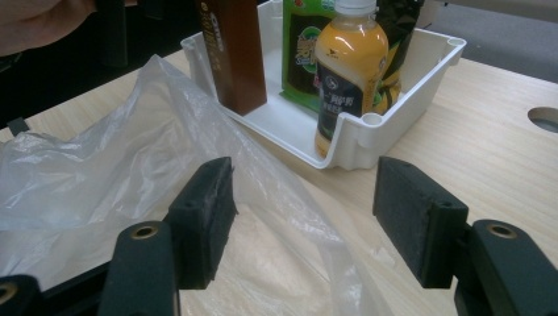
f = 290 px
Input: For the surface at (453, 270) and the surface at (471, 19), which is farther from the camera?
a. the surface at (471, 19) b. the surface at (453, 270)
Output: a
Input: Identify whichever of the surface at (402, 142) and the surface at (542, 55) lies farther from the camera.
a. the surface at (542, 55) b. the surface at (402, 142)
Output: a
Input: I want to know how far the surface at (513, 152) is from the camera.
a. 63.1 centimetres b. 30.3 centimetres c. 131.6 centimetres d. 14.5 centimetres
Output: b
